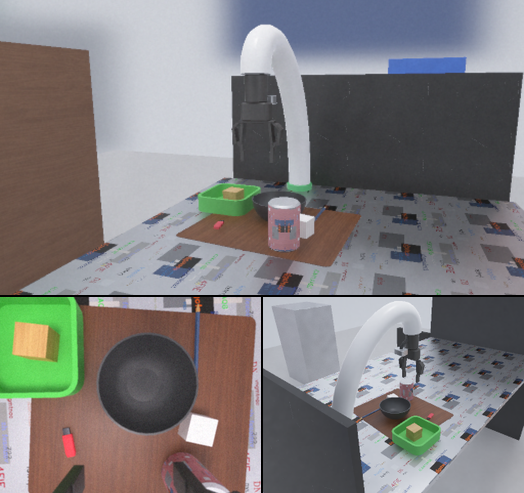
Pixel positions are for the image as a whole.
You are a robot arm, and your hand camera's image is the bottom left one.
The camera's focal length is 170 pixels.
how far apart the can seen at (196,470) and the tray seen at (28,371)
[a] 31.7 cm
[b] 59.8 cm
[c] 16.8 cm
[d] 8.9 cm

a

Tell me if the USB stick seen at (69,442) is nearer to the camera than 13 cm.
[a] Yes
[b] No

b

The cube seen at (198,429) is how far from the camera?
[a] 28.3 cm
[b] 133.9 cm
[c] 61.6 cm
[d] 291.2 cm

a

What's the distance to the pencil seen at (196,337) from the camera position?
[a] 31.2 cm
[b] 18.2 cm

a

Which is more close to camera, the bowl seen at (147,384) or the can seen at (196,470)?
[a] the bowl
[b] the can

b

